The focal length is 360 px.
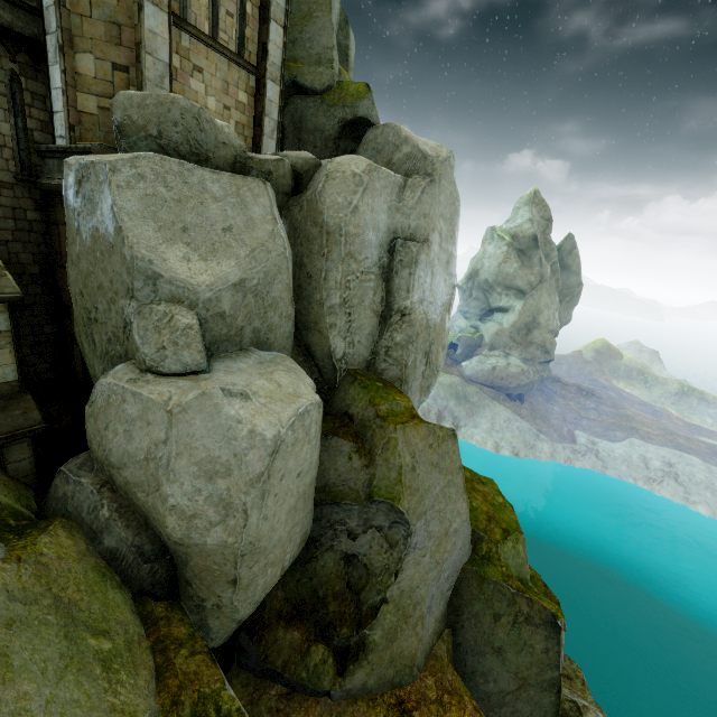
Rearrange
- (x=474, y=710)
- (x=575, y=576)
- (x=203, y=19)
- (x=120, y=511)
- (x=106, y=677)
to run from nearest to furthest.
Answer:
1. (x=106, y=677)
2. (x=120, y=511)
3. (x=474, y=710)
4. (x=203, y=19)
5. (x=575, y=576)

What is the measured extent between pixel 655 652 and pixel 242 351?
1705 inches

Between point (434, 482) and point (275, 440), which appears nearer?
point (275, 440)

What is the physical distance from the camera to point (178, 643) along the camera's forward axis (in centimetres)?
651

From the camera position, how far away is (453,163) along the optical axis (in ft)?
47.3

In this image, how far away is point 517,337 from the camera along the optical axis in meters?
52.4

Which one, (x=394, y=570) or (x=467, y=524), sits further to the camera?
(x=467, y=524)

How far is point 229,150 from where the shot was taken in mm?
9383

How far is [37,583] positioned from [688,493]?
54302 mm

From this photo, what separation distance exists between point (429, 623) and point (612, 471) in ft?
140

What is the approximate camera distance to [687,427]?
54500 mm

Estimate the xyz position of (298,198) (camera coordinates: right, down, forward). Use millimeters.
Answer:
(-1885, -5020, 11273)

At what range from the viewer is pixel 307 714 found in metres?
8.80

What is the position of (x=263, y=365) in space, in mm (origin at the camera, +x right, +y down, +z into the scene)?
(-2240, 172, 8484)

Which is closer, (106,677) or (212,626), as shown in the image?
(106,677)

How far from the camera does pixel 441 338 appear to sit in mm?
15711

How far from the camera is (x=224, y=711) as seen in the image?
19.7ft

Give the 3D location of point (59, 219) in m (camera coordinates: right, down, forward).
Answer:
(-8.39, -3.92, 10.08)

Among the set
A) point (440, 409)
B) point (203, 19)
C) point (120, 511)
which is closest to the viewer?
point (120, 511)

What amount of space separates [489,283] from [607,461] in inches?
1147

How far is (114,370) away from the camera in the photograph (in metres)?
7.54

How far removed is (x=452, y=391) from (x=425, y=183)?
38.8 metres

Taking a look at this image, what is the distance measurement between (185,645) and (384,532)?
5397 mm
